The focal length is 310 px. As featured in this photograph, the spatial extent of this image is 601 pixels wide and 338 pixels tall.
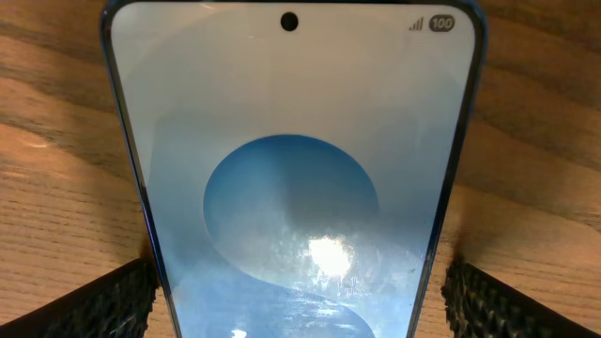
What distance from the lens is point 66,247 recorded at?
92mm

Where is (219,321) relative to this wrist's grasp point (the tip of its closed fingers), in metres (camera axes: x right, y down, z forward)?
(-0.026, 0.016, 0.003)

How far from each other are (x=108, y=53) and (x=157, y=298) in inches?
3.04

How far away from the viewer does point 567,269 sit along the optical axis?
0.09 metres

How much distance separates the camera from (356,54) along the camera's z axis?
0.06 metres

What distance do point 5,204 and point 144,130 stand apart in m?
0.05

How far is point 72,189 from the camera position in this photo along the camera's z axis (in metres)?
0.08

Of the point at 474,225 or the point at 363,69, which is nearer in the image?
the point at 363,69

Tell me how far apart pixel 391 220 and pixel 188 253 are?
5.7 cm

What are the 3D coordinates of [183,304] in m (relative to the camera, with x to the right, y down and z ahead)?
(-0.038, 0.043, 0.096)

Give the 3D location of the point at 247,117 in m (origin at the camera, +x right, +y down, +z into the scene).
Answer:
(-0.012, -0.011, 0.068)

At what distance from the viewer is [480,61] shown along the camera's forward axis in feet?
0.21

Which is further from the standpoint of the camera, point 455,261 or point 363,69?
point 455,261

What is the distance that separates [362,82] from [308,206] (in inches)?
1.30

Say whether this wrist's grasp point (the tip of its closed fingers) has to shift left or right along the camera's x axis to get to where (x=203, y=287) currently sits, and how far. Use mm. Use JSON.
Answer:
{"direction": "left", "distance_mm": 29}

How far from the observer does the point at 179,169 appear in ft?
0.24

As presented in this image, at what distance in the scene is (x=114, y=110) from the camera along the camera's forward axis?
0.07 meters

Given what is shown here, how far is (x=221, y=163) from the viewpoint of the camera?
73mm

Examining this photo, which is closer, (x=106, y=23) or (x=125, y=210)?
(x=106, y=23)

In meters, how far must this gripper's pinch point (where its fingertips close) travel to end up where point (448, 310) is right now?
0.05

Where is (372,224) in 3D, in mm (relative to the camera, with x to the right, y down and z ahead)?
(18, 15, 80)

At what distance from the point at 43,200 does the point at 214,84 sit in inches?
2.52

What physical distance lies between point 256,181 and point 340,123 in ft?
0.08

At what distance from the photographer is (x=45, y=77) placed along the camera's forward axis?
2.79 inches
